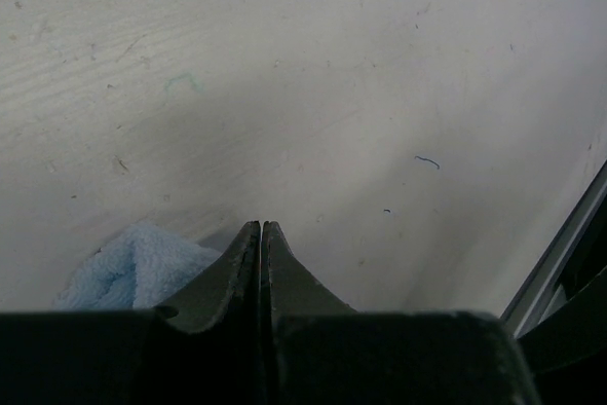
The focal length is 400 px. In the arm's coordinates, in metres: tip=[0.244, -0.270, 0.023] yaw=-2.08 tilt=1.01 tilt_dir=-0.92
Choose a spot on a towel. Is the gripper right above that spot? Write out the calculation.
Towel: at (140, 268)
Where the gripper would land: (241, 223)
Gap right in the picture ≈ -0.043 m
Gap up in the picture ≈ -0.011 m
Picture right, in the arm's axes = (cos(yaw), sin(yaw)) = (cos(-2.08), sin(-2.08)) = (-0.487, -0.873)
Picture up, in the arm's axes = (-sin(yaw), cos(yaw)) = (0.873, -0.487)
Move = gap right × picture right + gap up × picture up = -0.043 × (-0.487, -0.873) + (-0.011) × (0.873, -0.487) = (0.011, 0.043) m
Goal = tip + move = (0.244, -0.270) + (0.011, 0.043) = (0.255, -0.227) m
Length of the move = √(0.011² + 0.043²) = 0.044 m
Lined up (within 0.02 m)? 0.044 ≥ 0.02, so no
